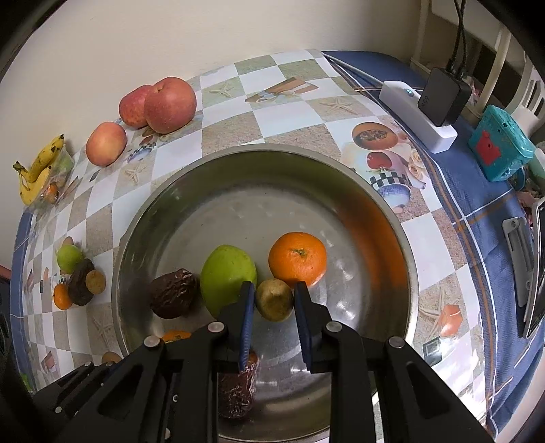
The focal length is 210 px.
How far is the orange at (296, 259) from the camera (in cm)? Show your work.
True size ≈ 3.6 cm
Endpoints: (268, 259), (326, 259)
Size in pixels = 326 - 268 = 58 px
Depth = focal length * true size / size in pixels = 210 * 3.6 / 58 = 13.0 cm
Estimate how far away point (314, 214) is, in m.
0.16
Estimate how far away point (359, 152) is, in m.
0.17
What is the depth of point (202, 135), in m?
0.21
